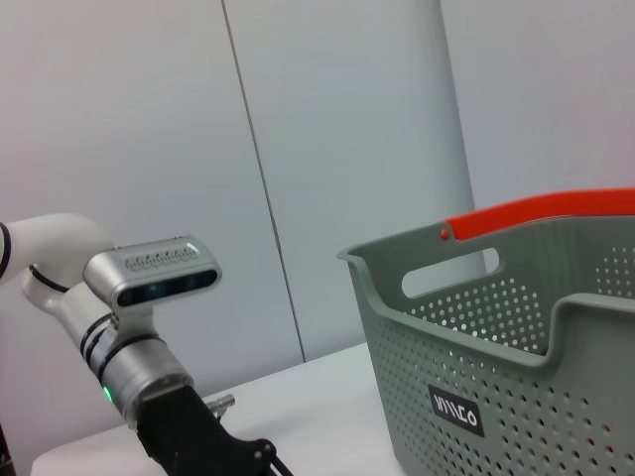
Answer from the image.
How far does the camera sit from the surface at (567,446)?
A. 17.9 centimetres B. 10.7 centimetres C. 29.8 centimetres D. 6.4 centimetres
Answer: C
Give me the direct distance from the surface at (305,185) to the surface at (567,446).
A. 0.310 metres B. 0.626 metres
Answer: B
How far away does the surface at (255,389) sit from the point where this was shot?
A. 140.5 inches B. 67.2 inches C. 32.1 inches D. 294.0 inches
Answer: C
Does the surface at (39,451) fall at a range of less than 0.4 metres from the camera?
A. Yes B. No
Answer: B
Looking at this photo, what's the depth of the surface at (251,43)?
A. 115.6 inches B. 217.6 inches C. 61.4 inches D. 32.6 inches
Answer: D
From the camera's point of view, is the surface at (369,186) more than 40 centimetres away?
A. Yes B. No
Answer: A
